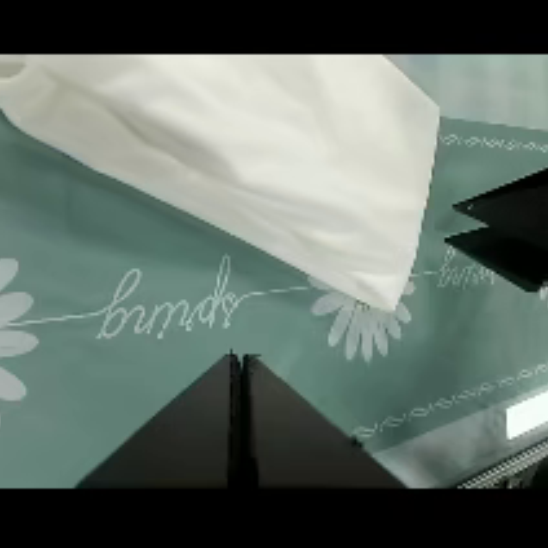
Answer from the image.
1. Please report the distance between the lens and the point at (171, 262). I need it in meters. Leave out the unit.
0.366
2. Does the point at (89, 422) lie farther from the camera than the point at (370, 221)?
no
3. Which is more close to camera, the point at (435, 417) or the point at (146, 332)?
point at (146, 332)
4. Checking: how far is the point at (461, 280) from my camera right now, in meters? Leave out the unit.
0.563
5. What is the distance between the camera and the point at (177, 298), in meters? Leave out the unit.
0.367
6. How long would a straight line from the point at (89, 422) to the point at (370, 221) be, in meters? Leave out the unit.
0.241
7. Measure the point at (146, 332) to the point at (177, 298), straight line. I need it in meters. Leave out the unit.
0.028
